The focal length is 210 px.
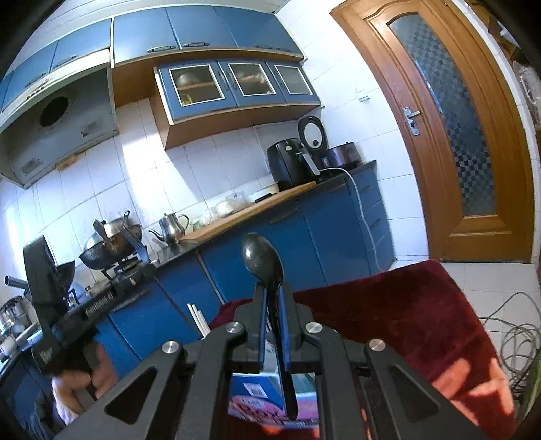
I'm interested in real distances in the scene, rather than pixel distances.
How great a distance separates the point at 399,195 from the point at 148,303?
149.3cm

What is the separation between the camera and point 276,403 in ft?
0.544

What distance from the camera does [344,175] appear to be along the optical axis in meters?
1.040

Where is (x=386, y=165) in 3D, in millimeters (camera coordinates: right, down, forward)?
(776, -464, 1178)

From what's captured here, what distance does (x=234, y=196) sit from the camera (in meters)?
1.153

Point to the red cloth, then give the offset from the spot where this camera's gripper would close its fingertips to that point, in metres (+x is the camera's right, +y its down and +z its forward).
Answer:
[406, 305], offset (0.238, 0.088, 0.166)

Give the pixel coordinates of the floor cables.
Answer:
[517, 325]

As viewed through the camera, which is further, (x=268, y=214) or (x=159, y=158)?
(x=159, y=158)

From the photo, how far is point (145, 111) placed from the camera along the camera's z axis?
0.936m

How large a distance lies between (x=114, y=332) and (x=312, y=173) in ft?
3.767

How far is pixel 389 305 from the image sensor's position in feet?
1.048

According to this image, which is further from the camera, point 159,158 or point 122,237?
point 159,158

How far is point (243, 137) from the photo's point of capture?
50.81 inches

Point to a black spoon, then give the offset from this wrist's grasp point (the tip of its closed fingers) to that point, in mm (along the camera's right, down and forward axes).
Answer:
(263, 259), offset (-6, -22, -9)

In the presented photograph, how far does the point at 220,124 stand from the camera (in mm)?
1062

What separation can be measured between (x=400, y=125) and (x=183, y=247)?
1.331 meters

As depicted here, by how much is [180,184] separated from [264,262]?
113.1cm

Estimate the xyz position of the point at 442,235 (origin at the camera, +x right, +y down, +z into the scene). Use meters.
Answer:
(1.117, 0.002, 1.011)

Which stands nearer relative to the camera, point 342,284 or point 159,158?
point 342,284

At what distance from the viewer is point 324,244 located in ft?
3.136
